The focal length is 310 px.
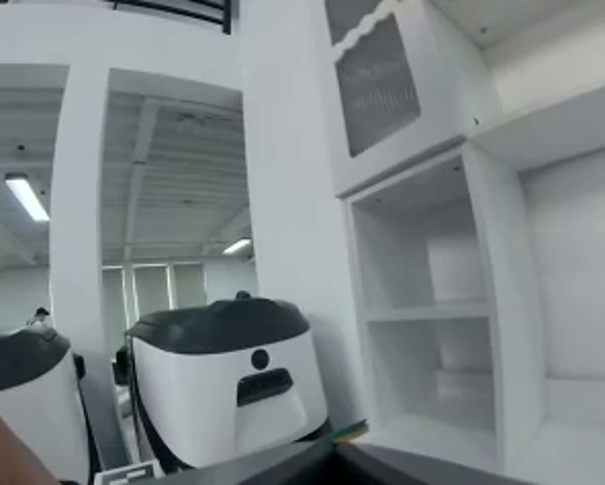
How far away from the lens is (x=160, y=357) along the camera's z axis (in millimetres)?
728

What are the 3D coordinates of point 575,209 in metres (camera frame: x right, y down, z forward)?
(0.509, -0.079, 0.456)

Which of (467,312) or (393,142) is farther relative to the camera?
(393,142)

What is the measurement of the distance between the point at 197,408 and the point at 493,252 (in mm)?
719

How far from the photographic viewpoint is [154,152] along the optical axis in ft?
9.269

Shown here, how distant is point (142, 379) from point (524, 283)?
0.953 metres

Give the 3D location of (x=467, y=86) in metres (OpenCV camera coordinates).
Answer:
(0.274, -0.275, 0.465)

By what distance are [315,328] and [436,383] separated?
57.3cm

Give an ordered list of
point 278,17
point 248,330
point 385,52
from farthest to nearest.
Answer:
1. point 278,17
2. point 248,330
3. point 385,52

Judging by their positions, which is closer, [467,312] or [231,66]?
[467,312]

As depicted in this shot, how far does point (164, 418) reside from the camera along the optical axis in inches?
26.97

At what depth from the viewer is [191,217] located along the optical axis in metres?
4.736

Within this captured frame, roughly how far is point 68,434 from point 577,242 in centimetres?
113.4

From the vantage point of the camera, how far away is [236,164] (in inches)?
131.14

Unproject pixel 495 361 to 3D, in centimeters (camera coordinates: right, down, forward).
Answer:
(27.2, 16.3, 36.2)

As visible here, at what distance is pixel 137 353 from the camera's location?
80.0cm

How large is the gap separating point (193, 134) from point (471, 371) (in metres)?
2.753

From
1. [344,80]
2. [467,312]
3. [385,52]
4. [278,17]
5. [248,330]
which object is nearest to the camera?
[467,312]

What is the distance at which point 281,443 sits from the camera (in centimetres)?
72.4

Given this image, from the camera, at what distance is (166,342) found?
2.415 feet

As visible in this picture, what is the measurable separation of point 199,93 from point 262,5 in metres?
0.666

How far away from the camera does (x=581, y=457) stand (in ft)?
0.929

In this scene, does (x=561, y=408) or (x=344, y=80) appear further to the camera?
(x=344, y=80)
